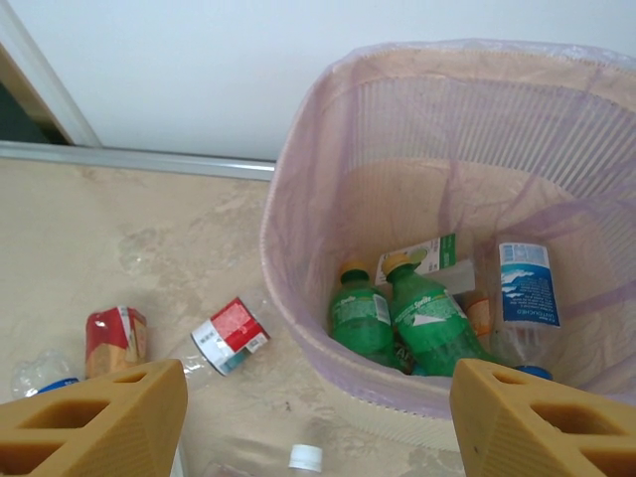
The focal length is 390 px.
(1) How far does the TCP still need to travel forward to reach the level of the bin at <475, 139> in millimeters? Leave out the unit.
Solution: 274
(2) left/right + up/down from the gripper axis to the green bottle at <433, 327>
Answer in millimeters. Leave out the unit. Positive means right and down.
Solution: [100, 153]
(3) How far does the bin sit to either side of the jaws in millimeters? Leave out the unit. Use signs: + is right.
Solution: 135
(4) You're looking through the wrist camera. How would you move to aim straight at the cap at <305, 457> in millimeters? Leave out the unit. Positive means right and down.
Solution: [-12, 279]
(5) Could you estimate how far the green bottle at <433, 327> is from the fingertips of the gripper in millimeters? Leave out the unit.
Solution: 273
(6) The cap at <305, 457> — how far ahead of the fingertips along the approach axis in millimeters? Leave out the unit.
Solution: 165
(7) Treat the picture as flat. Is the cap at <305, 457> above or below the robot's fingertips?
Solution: below
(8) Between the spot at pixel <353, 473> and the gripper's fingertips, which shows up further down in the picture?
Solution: the spot at pixel <353, 473>
